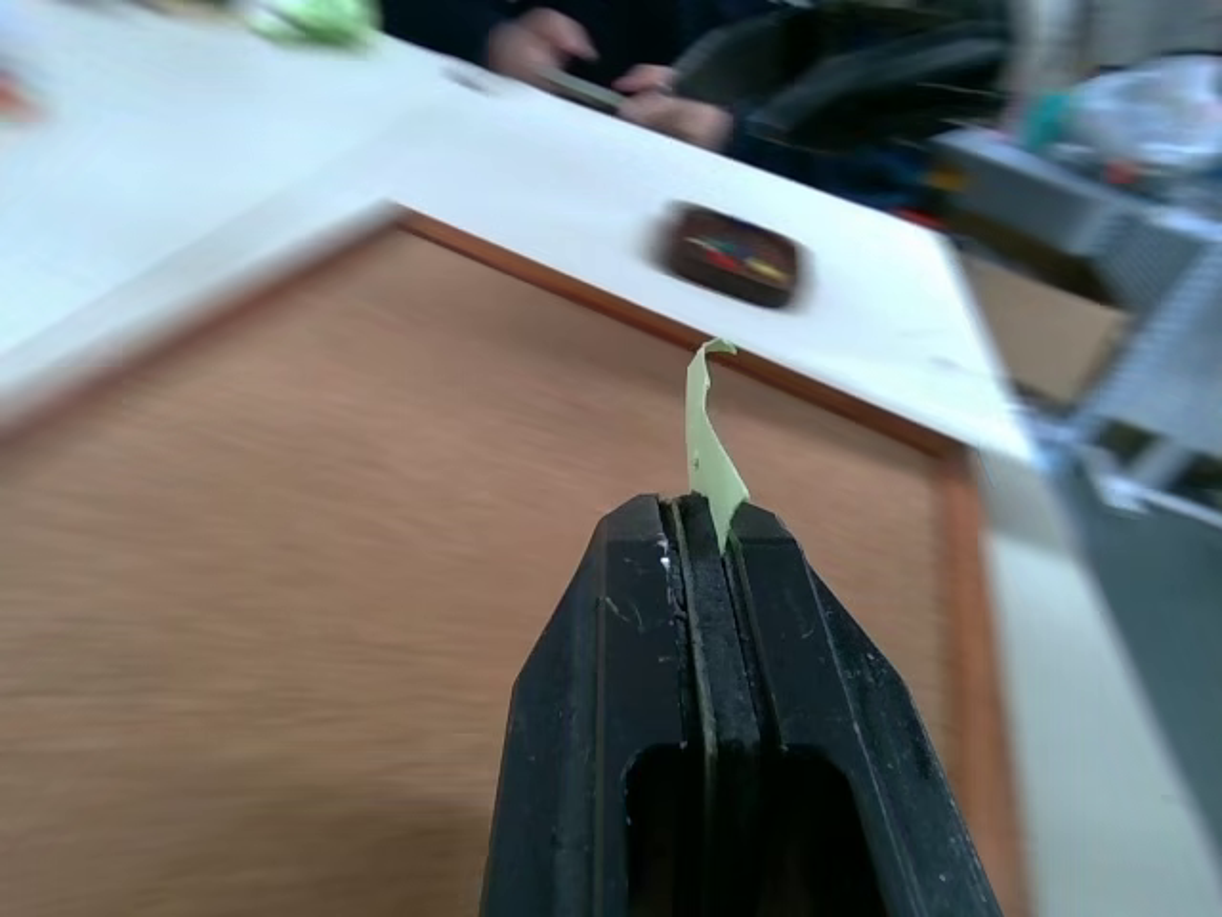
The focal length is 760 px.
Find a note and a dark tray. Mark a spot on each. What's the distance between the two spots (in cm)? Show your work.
Note: pixel (711, 449), depth ~ 9.9 cm
Dark tray: pixel (736, 255), depth ~ 44.5 cm
Difference across the image ~ 13.5 cm
Depth difference = 44.5 - 9.9 = 34.6 cm
Distance = sqrt(difference across the image**2 + depth difference**2) = sqrt(13.5**2 + 34.6**2) = 37.1 cm
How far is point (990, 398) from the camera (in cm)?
42.7
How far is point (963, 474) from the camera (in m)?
0.325
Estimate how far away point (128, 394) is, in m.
0.223
